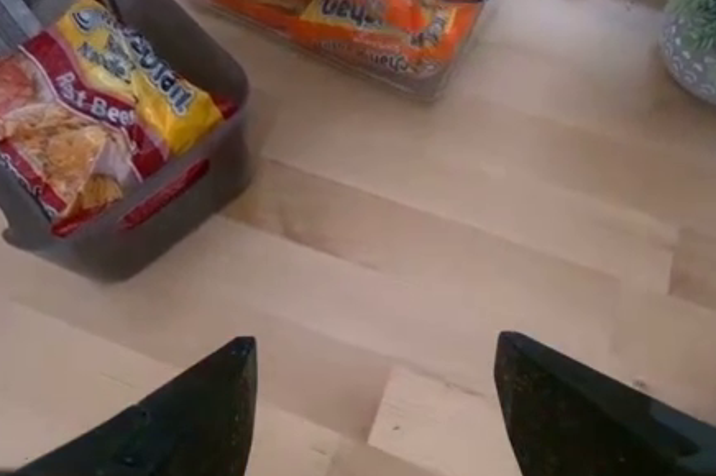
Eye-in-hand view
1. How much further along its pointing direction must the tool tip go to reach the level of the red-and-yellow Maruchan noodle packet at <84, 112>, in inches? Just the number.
7.3
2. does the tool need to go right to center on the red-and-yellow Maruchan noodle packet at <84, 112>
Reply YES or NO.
NO
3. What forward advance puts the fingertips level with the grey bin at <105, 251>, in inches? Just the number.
6.7
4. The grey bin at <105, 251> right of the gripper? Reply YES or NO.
NO
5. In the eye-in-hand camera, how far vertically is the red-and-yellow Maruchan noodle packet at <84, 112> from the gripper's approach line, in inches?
up 1.3
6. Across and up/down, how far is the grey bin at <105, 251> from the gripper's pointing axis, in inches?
left 5.1 and down 1.4
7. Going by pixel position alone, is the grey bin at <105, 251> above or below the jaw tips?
above
